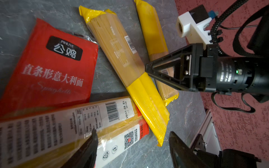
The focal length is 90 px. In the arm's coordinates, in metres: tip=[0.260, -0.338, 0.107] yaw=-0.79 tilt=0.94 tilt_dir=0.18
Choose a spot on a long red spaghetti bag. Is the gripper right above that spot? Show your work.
Long red spaghetti bag: pixel (65, 120)
Where the gripper would land: (107, 129)
Offset right in the image ≈ -0.054 m
Offset up in the image ≈ 0.015 m
Image right, in the arm's axes = (cos(yaw), sin(yaw)) = (cos(-0.79), sin(-0.79)) = (0.704, -0.710)
Image up, in the arm's axes = (-sin(yaw), cos(yaw)) = (0.710, 0.704)
Move = offset right · image right + offset up · image up = -0.054 · (0.704, -0.710) + 0.015 · (0.710, 0.704) = (-0.027, 0.049) m
Target = tip + move = (0.260, -0.338) + (-0.027, 0.049) = (0.233, -0.289) m
Distance to move = √((-0.027)² + 0.049²) = 0.056 m
Lined up (within 0.02 m)? 0.056 ≥ 0.02, so no
